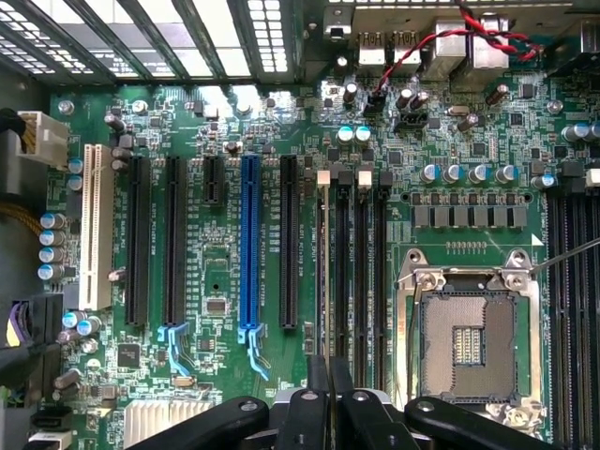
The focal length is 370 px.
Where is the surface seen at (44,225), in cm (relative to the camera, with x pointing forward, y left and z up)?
(19.4, 13.5, 0.2)

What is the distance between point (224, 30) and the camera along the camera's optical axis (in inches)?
6.20

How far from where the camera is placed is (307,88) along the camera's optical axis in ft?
0.672

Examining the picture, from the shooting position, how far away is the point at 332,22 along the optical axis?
17.7 centimetres

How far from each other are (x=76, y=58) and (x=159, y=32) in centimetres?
5.2

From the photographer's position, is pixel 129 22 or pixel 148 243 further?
pixel 148 243

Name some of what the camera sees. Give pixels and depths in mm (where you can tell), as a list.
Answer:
- silver processor socket (466, 342): 195 mm
- ram (326, 263)

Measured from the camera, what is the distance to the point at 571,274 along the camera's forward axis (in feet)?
0.642

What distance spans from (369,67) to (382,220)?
81mm

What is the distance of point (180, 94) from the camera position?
206mm

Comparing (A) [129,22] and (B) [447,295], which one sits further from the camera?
(B) [447,295]

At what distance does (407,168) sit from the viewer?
0.201 m

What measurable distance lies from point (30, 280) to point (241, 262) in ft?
0.373

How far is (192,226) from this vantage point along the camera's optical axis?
20.2cm

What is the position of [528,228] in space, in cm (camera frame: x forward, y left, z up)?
(19.8, -12.4, 0.1)

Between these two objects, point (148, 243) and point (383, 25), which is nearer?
point (383, 25)

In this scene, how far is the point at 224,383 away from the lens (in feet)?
0.647

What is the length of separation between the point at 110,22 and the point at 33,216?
11.2 cm
